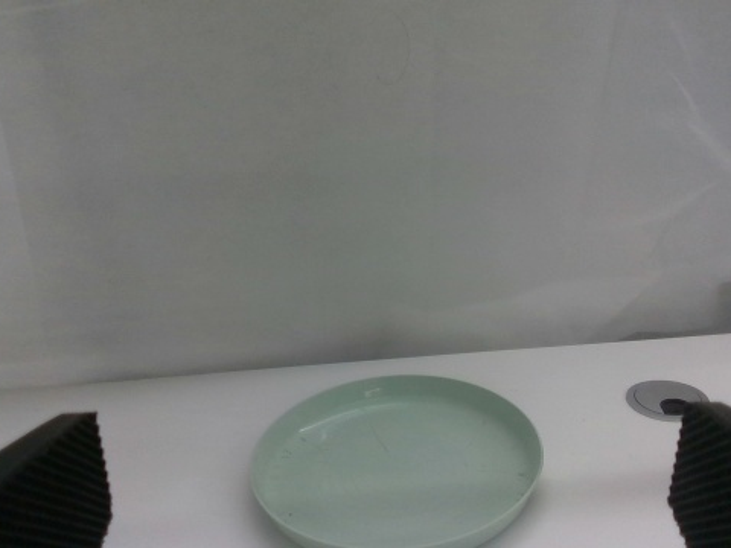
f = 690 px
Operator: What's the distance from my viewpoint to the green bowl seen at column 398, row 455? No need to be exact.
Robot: Roughly 46 cm
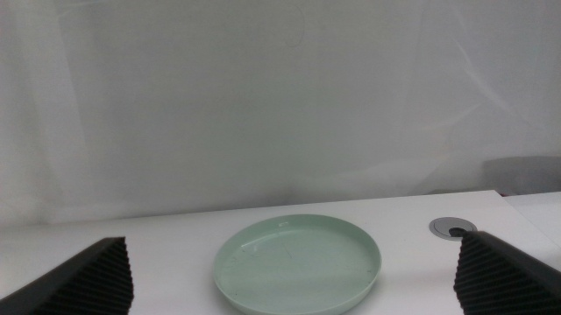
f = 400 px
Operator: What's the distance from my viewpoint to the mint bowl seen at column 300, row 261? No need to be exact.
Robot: Roughly 46 cm
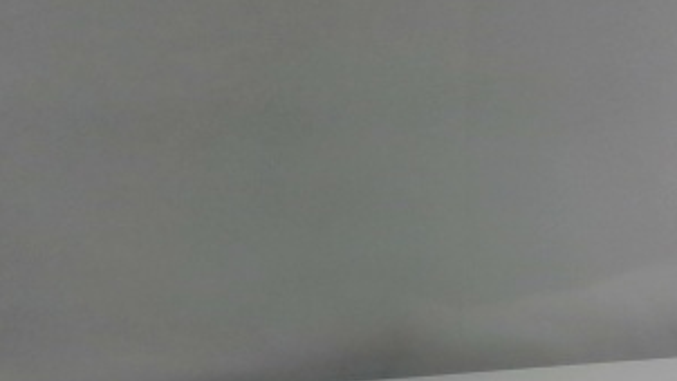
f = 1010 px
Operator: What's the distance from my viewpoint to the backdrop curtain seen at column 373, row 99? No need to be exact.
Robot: Roughly 57 cm
